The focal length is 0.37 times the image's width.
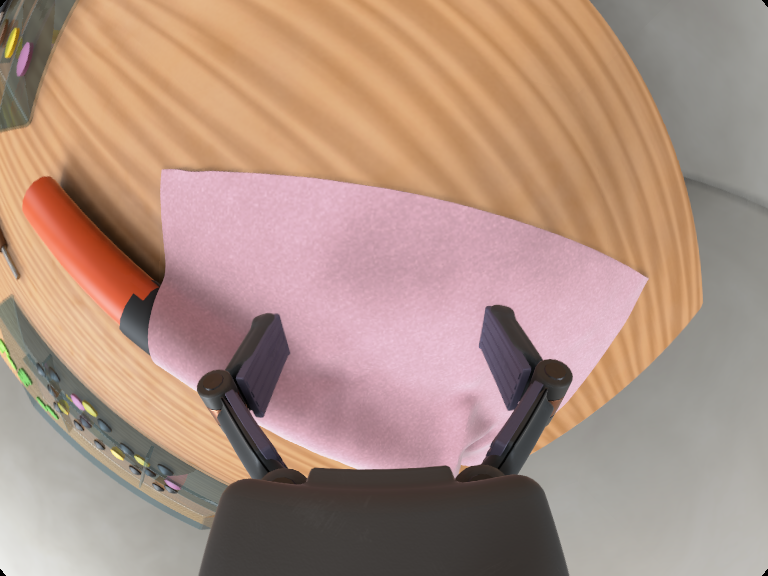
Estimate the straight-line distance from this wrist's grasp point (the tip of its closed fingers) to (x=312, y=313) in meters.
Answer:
0.068

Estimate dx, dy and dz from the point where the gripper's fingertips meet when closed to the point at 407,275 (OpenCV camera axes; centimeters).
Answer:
(1.5, -2.8, 3.7)

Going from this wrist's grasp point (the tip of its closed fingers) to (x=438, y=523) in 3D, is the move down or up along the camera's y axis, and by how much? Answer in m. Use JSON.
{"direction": "down", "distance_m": 0.022}

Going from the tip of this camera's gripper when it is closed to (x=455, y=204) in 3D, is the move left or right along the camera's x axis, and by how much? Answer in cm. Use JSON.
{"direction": "right", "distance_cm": 4.0}

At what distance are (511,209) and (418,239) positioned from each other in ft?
0.193

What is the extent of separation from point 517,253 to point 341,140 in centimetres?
12.3

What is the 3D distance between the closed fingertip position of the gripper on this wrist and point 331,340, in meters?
0.070

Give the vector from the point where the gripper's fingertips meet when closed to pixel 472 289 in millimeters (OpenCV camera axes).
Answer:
(57, -19, 41)

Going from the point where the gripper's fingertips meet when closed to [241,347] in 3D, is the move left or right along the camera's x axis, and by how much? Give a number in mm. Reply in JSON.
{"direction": "left", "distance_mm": 58}

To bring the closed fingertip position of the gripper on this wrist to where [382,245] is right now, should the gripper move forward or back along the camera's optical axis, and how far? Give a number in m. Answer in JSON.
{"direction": "forward", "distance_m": 0.028}

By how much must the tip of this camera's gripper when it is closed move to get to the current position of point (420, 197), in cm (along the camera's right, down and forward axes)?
(2.0, -6.9, 1.4)

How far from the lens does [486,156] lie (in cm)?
13.9

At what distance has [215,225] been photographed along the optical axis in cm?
15.5

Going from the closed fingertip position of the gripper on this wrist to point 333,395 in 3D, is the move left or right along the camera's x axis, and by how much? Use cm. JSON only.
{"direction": "left", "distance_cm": 3.6}

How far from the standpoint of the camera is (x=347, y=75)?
0.119 meters

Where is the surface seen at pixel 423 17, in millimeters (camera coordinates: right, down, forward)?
(21, -142, 102)

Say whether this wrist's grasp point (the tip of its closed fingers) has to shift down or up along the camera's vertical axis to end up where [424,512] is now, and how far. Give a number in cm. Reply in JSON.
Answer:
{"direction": "down", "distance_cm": 2.1}

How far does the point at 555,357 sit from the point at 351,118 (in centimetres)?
23.1

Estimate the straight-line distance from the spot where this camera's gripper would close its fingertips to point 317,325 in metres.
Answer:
0.070

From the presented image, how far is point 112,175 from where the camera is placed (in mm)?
132
